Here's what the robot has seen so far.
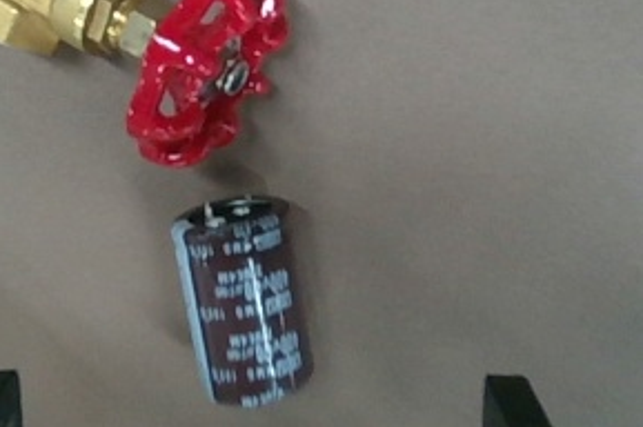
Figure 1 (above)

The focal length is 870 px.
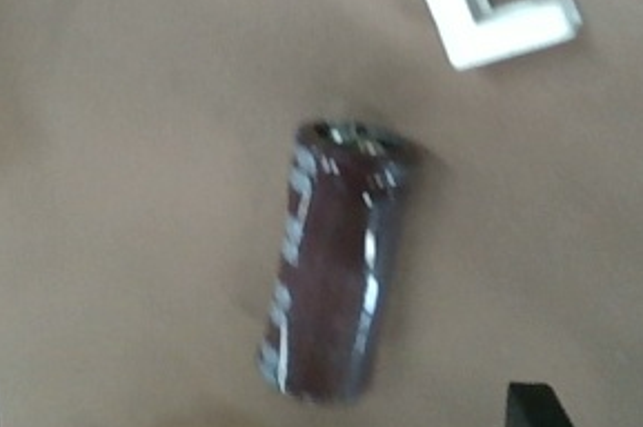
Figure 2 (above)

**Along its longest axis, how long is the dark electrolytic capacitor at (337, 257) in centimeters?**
6.5 cm.

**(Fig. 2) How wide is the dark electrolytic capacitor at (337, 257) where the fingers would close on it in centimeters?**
2.6 cm.

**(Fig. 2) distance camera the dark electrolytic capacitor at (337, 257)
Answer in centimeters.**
19.5 cm.

